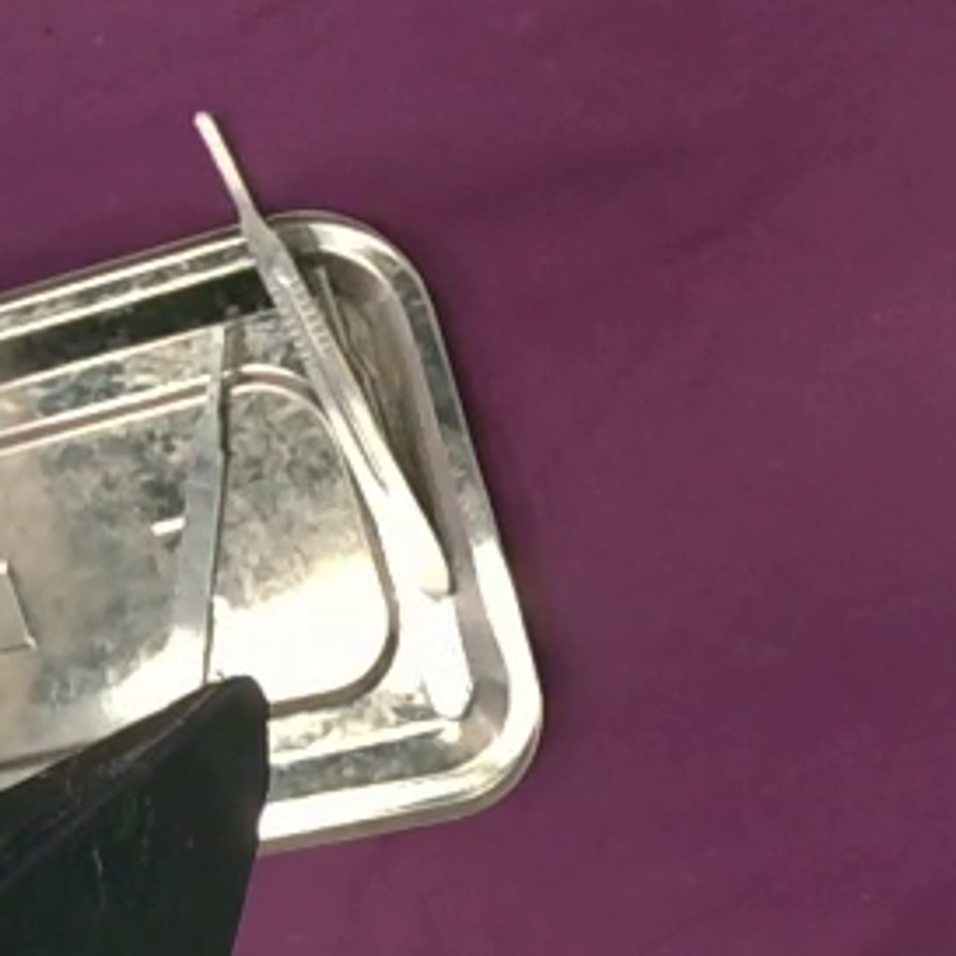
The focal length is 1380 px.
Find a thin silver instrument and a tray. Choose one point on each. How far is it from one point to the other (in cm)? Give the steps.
Thin silver instrument: pixel (407, 534), depth ≈ 36.7 cm
Tray: pixel (1, 628), depth ≈ 39.4 cm
Offset in the image plane ≈ 12.5 cm
Depth offset = 39.4 − 36.7 = 2.7 cm
Straight-line distance = √(offset in the image plane² + depth offset²) = √(12.5² + 2.7²) = 12.8 cm
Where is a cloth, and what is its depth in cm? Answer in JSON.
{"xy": [688, 8], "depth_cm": 32.9}
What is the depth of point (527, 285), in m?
0.350
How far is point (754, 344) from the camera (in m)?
0.345
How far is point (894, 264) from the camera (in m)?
0.336
